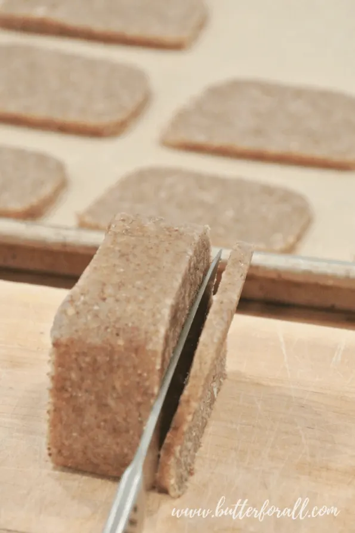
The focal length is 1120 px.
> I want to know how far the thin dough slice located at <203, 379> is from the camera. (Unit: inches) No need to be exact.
13 inches
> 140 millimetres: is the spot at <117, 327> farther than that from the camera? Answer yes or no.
Yes
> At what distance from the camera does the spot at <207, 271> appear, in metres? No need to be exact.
0.36 metres
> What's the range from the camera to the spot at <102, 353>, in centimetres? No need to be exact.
31 centimetres
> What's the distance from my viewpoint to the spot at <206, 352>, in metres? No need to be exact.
0.32 metres
